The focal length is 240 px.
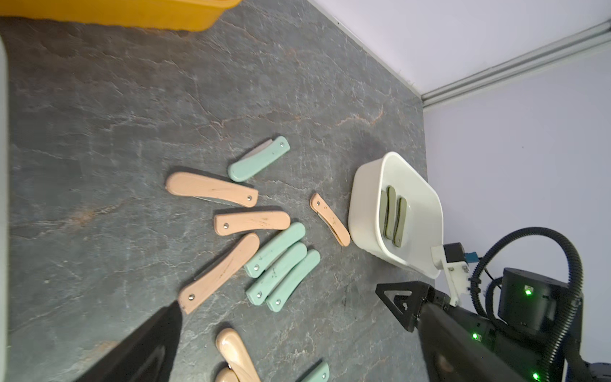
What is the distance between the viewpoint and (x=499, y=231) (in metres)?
0.61

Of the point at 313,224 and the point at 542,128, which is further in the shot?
the point at 542,128

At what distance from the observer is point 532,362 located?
0.27m

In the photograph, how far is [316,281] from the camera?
1.175 feet

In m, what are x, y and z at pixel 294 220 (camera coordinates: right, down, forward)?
(-0.017, 0.038, 0.340)

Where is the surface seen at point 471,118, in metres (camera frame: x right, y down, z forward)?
(0.447, -0.186, 0.684)

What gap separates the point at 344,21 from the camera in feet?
1.58

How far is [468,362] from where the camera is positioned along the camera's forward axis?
0.07m

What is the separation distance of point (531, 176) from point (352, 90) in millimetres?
463

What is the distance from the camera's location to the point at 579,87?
0.55 m

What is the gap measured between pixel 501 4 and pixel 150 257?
27.39 inches

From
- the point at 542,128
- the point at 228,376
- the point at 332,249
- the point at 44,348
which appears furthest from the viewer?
the point at 542,128

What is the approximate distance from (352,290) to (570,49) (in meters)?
0.67

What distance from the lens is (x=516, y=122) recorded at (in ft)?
2.03

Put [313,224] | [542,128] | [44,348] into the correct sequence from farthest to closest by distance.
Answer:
[542,128] > [313,224] > [44,348]

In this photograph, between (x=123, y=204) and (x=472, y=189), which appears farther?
(x=472, y=189)

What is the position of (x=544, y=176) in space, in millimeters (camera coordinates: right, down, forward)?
(528, -32, 572)

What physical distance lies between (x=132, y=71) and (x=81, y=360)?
23.1 cm

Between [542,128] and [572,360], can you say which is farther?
[542,128]

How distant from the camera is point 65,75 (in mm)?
186

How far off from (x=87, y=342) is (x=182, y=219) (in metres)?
0.11

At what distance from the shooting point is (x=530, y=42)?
567 mm

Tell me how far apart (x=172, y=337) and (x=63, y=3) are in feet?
0.79
